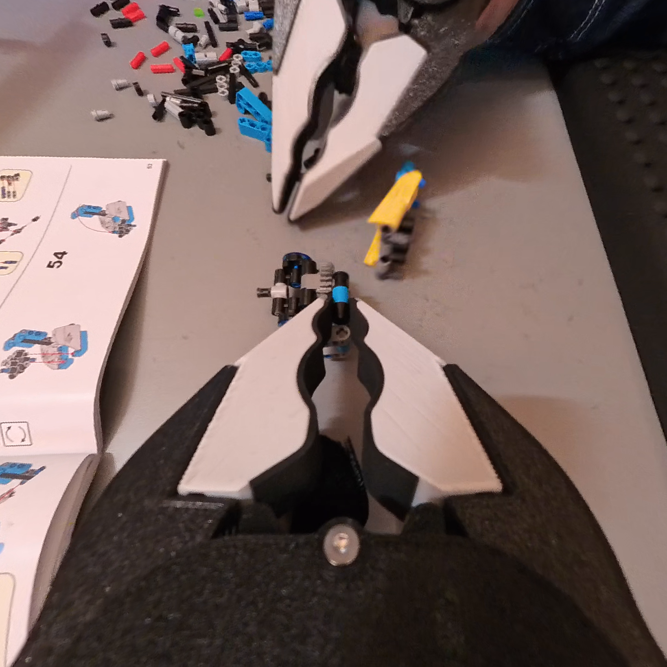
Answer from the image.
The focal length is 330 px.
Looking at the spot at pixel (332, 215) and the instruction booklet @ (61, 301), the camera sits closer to the instruction booklet @ (61, 301).
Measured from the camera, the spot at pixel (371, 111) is 16.1 centimetres away.
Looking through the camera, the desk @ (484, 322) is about 18.4 centimetres away.
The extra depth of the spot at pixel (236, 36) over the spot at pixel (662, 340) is 11.0 centimetres.
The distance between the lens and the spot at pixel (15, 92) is 24.4 centimetres.
